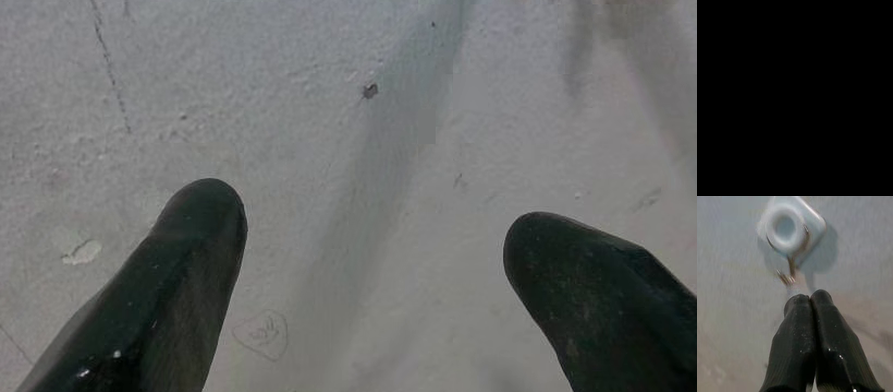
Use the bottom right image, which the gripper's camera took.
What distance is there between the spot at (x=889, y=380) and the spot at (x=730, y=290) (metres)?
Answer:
The vector from the spot at (x=889, y=380) to the spot at (x=730, y=290) has a length of 0.176 metres.
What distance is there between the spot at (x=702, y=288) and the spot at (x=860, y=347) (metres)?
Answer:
The vector from the spot at (x=702, y=288) to the spot at (x=860, y=347) has a length of 0.196 metres.
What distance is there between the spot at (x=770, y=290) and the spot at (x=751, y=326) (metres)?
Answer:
The vector from the spot at (x=770, y=290) to the spot at (x=751, y=326) has a length of 0.060 metres.
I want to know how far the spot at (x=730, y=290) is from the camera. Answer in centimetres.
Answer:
In camera coordinates, the spot at (x=730, y=290) has a depth of 18.2 centimetres.
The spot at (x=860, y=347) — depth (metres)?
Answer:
From the lens, the spot at (x=860, y=347) is about 0.062 metres away.
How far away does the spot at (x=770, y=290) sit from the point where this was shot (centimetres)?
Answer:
The range from the camera to the spot at (x=770, y=290) is 15.7 centimetres.
